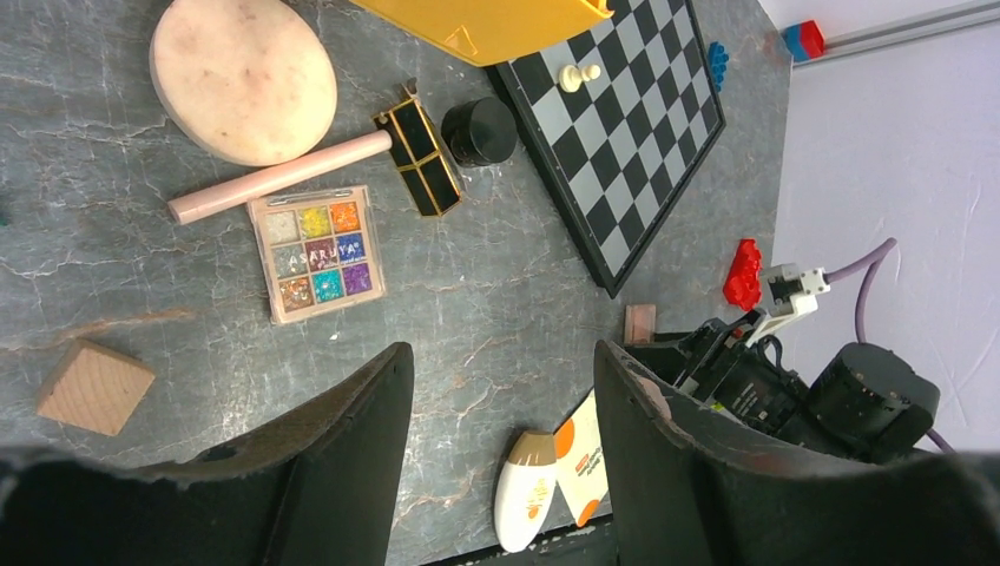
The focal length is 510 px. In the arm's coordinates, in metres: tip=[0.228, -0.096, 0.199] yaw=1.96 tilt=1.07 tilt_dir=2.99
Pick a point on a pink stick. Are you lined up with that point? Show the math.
Pink stick: pixel (237, 191)
Spot straight below the gripper: (276, 312)
Gap right in the picture ≈ -0.020 m
Gap up in the picture ≈ 0.064 m
Picture right, in the arm's axes = (cos(yaw), sin(yaw)) = (cos(1.96), sin(1.96)) = (-0.379, 0.925)
Picture up, in the arm's axes = (-sin(yaw), cos(yaw)) = (-0.925, -0.379)
Move = gap right × picture right + gap up × picture up = -0.020 × (-0.379, 0.925) + 0.064 × (-0.925, -0.379) = (-0.052, -0.043) m
New position = tip + move = (0.228, -0.096) + (-0.052, -0.043) = (0.176, -0.139) m
Length of the move = √((-0.052)² + (-0.043)²) = 0.067 m
Lined up (within 0.02 m)? 0.067 ≥ 0.02, so no
